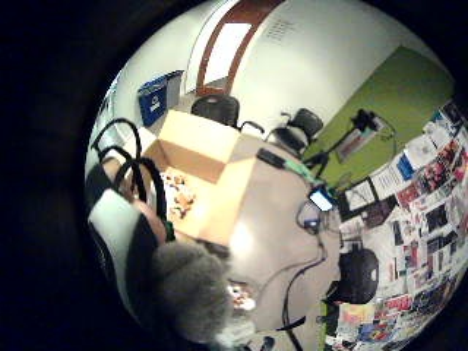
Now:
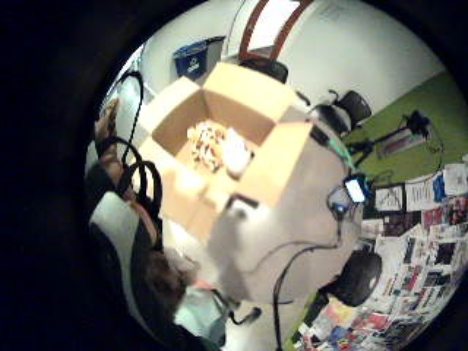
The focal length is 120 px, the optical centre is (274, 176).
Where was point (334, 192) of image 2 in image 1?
[301, 210]
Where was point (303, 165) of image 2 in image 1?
[265, 194]
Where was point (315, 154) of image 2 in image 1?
[275, 179]
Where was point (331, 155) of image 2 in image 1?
[291, 175]
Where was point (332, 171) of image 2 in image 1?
[295, 190]
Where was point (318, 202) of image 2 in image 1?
[291, 224]
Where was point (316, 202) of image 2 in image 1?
[290, 225]
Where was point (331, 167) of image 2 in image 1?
[293, 187]
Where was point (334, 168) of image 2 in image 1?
[296, 187]
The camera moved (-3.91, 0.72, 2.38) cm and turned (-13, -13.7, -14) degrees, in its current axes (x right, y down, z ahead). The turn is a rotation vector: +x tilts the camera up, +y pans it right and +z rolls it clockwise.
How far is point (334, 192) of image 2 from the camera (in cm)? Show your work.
In image 1: (301, 210)
Lens distortion: too large to triangulate
Depth by eye ≈ 50.2 cm
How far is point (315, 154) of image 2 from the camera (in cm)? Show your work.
In image 1: (275, 179)
Lens distortion: small
Corrected for the turn = (275, 179) rotated by (13, 13.7, 14) degrees = (307, 155)
Disparity in x = 307 - 315 = -8 px, too small to triangulate
Depth by eye ≈ 53.5 cm
